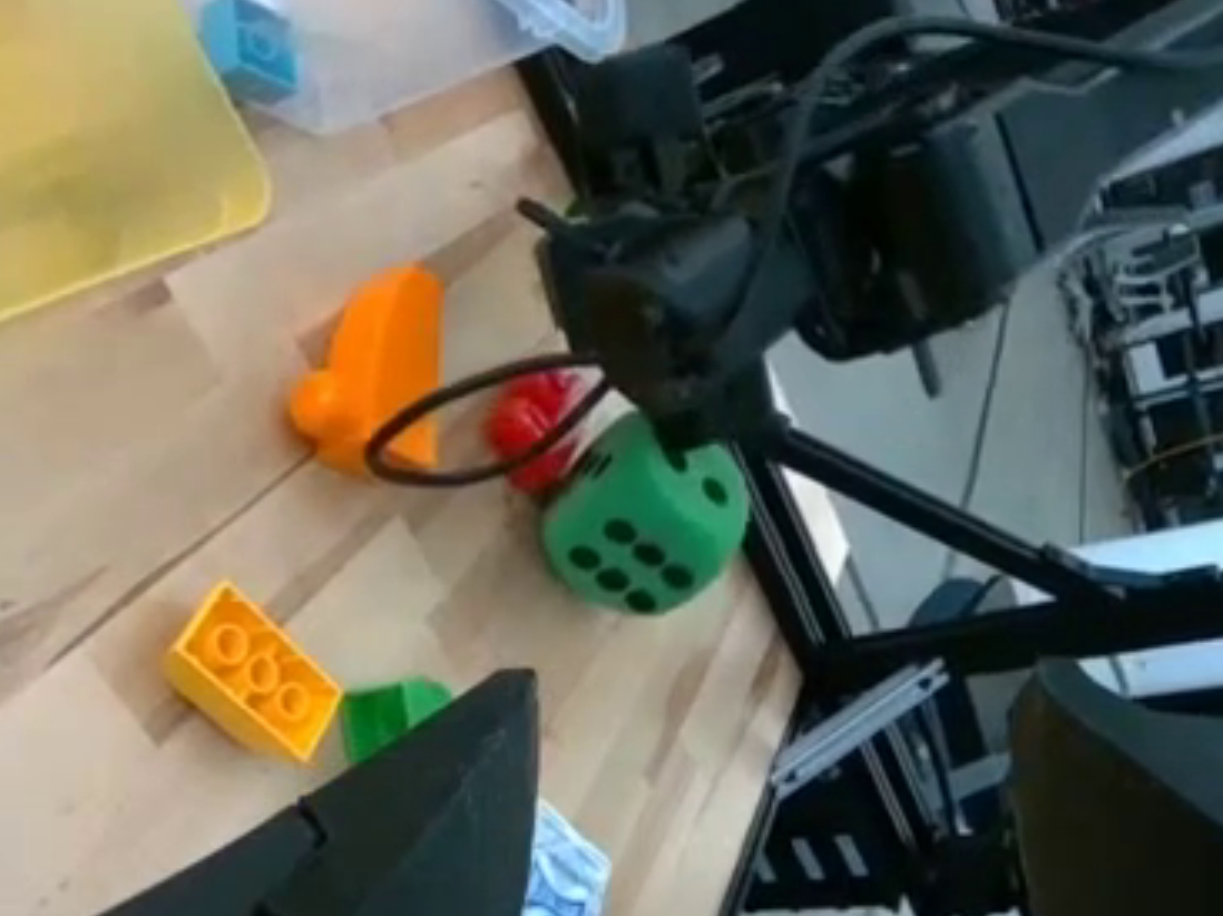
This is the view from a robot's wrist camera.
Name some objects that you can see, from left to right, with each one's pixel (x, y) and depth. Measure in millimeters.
orange toy brick: [232, 663]; 366 mm
orange plastic toy: [382, 359]; 445 mm
green dice: [639, 526]; 522 mm

